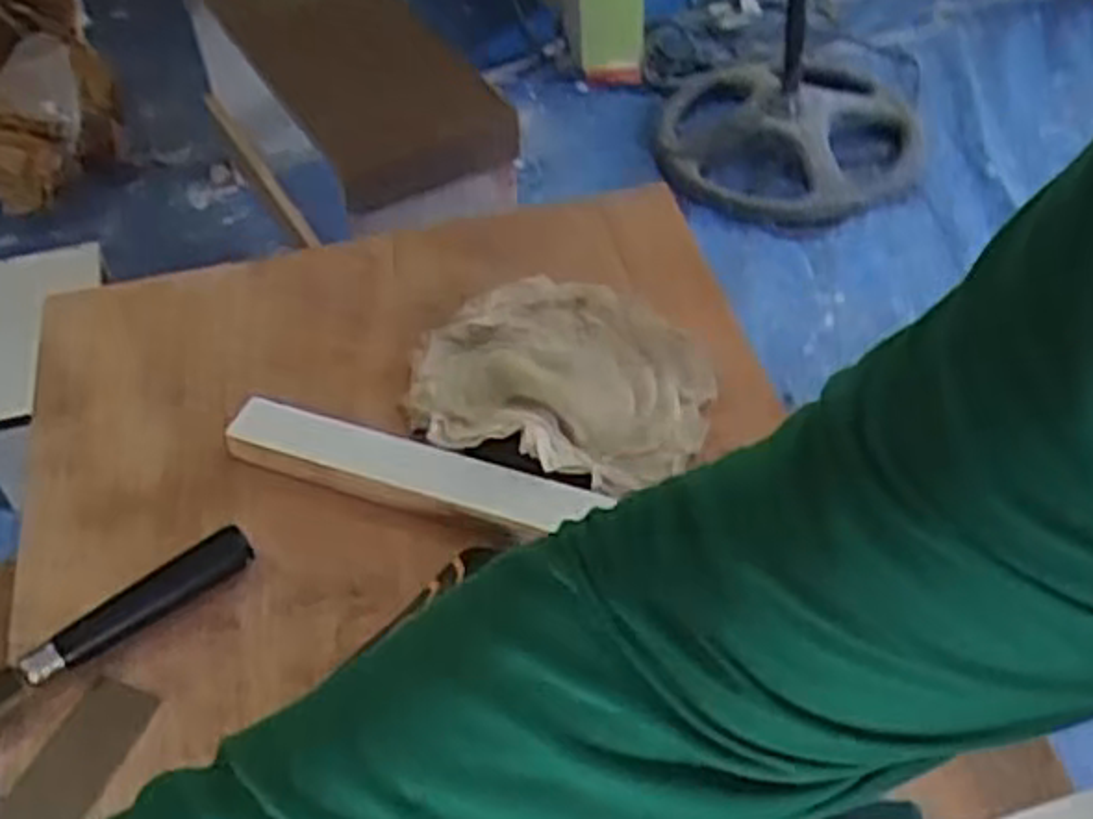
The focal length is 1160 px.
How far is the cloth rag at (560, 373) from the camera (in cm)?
71.3
